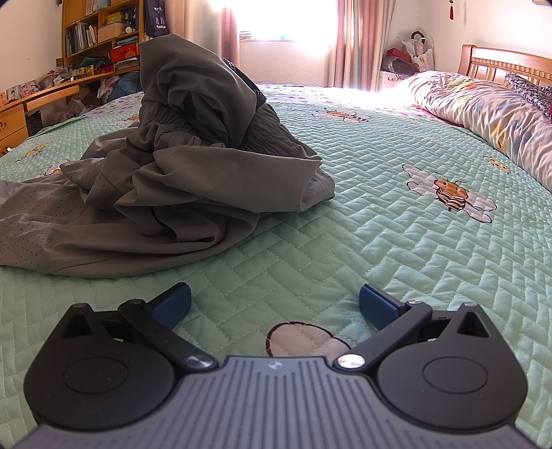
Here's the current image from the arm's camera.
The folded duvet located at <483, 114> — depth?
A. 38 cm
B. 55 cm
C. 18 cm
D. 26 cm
B
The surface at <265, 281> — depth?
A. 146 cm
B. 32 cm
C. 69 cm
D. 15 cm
D
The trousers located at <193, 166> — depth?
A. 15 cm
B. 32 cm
A
